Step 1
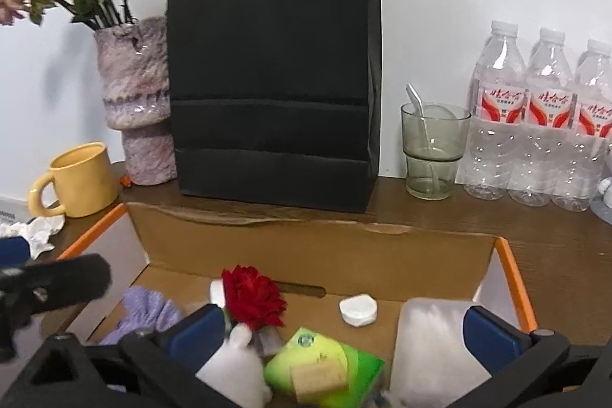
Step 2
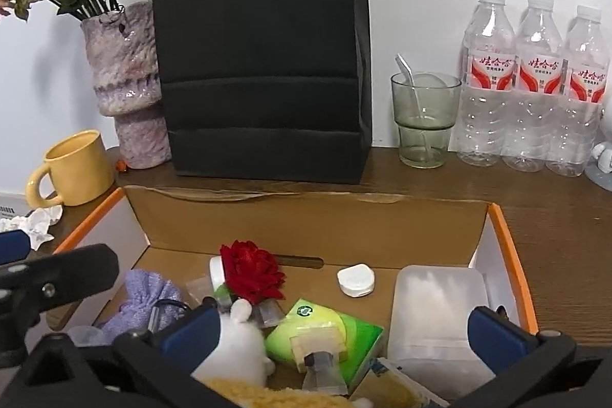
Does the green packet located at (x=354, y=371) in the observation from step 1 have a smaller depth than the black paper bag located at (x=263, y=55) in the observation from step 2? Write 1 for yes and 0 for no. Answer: 1
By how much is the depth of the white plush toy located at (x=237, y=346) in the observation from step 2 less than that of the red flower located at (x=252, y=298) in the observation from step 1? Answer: 2.4 inches
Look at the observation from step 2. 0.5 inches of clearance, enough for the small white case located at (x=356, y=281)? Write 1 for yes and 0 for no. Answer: 0
